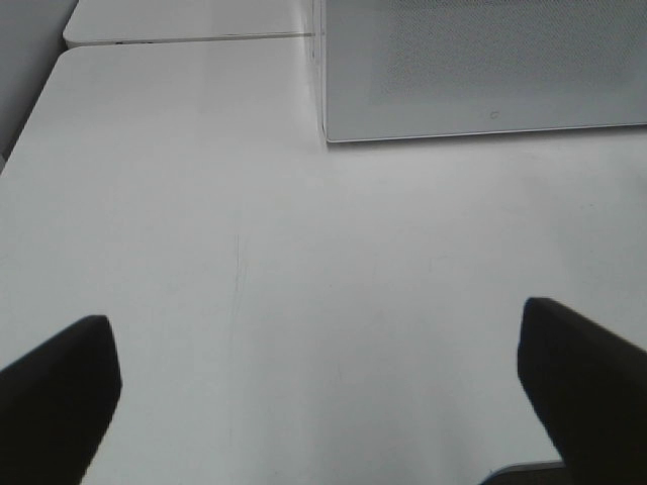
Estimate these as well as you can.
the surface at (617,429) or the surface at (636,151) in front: the surface at (617,429)
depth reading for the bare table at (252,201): 49.9cm
